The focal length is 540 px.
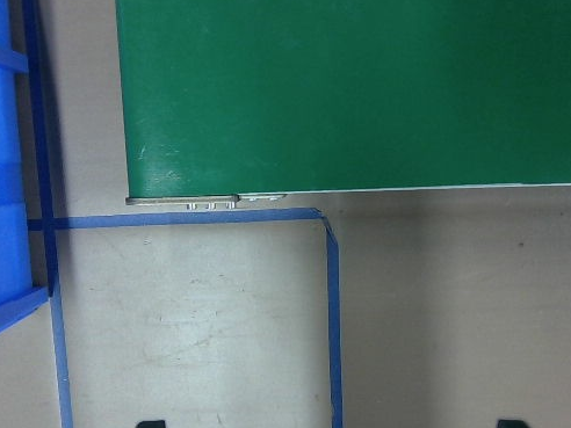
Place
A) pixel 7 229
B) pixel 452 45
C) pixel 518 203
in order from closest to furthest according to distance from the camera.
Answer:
1. pixel 452 45
2. pixel 7 229
3. pixel 518 203

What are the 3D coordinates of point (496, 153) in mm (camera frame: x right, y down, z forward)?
(149, -43, 380)

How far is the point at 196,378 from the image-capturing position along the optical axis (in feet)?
1.544

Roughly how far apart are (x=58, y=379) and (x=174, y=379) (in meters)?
0.103

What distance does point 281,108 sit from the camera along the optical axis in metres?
0.381

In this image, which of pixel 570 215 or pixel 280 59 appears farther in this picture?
pixel 570 215

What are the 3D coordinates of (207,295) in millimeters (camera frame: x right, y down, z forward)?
(-68, 70, 464)

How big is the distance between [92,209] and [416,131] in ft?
0.894

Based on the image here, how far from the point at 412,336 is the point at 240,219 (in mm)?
181

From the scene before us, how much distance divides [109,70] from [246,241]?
0.180 metres

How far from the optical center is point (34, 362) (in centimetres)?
47.2

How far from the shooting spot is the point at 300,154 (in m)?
0.383

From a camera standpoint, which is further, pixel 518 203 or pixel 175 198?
pixel 518 203

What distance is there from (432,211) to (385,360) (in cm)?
13.6

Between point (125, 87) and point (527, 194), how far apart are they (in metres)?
0.330

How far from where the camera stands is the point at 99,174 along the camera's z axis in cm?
45.6

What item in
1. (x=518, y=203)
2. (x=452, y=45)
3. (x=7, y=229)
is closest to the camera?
(x=452, y=45)

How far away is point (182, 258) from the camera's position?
46.1 centimetres

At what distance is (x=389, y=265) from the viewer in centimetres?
45.9

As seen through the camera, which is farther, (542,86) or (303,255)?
(303,255)

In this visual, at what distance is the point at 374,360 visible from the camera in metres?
0.466

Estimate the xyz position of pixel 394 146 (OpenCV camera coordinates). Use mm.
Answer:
(77, -47, 381)

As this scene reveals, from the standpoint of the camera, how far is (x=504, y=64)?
14.85 inches
